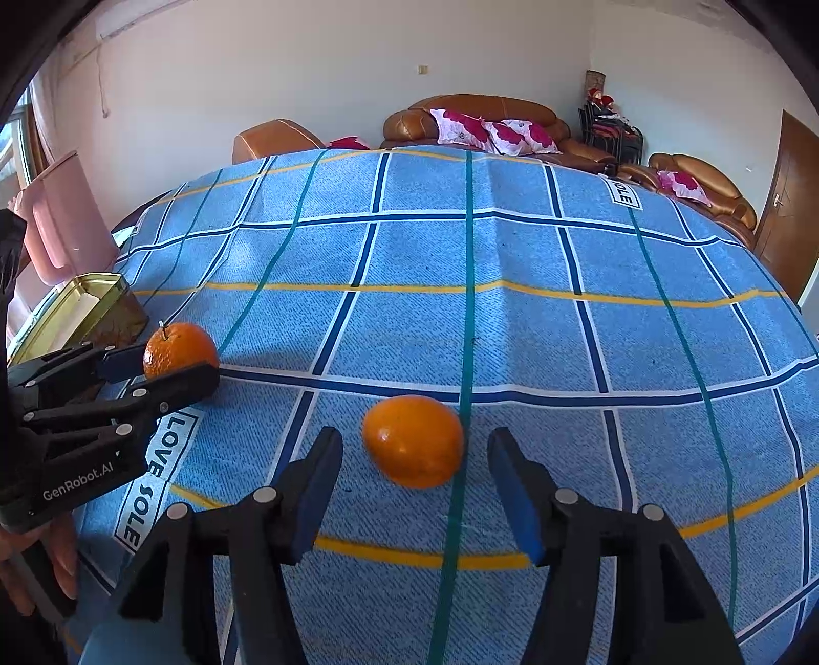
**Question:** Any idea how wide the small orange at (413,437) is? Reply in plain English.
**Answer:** To fit around the small orange at (413,437), the fingers should spread 0.036 metres.

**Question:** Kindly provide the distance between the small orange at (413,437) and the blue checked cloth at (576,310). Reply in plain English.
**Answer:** The estimated distance from the blue checked cloth at (576,310) to the small orange at (413,437) is 0.141 metres.

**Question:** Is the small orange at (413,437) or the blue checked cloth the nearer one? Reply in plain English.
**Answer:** Comparing the small orange at (413,437) with the blue checked cloth, the nearer to the camera is the small orange.

